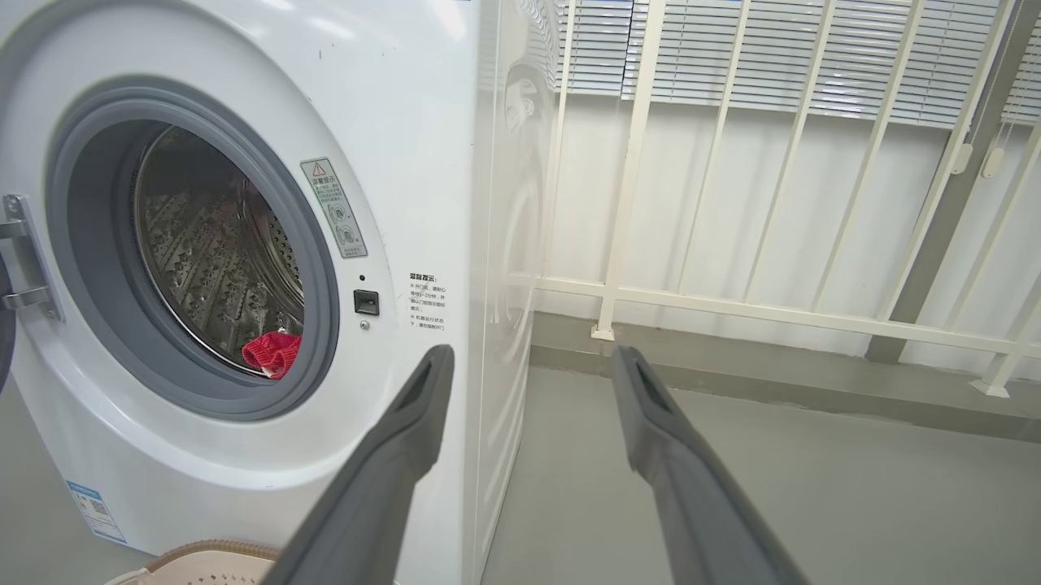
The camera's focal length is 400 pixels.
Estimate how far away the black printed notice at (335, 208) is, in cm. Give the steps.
True size ≈ 8.2 cm
Opposite edges: (313, 159), (357, 256)
Size in the image = √((357 - 313)² + (256 - 159)²) = 107 px
Depth = focal length · true size / size in the image = 400 · 8.2 / 107 = 30.7 cm
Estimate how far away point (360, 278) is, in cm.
34.1
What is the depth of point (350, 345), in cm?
36.7
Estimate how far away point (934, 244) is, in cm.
104.3
